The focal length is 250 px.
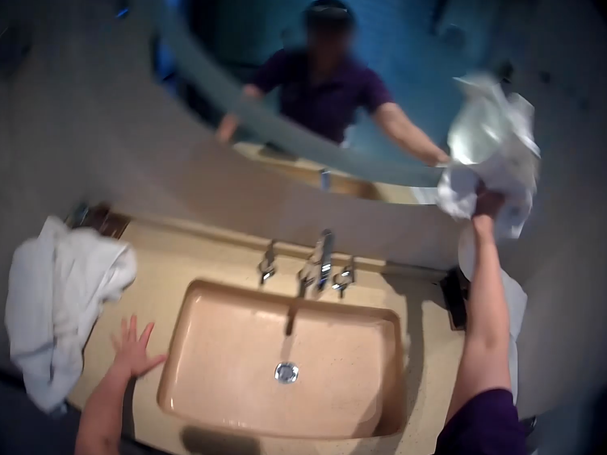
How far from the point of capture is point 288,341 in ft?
2.064

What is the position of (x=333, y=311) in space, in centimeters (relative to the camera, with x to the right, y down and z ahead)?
(9.3, 25.3, 71.7)

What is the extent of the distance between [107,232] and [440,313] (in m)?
1.021

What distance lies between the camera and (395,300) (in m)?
0.641

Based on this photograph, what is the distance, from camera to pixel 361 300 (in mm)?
632

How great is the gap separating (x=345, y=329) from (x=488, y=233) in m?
0.487

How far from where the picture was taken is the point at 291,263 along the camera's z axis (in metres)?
0.657

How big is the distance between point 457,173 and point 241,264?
1.751 feet

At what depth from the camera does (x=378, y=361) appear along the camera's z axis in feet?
2.055

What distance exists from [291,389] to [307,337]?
157mm

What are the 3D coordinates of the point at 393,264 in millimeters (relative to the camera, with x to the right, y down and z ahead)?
(262, 106, 684)

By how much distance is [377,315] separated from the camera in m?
0.724

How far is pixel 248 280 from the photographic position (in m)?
0.596

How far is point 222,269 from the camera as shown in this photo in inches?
23.43

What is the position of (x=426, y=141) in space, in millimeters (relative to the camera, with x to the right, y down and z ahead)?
(331, -224, 574)

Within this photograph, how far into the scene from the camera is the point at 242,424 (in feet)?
1.443

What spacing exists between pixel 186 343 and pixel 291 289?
315 millimetres
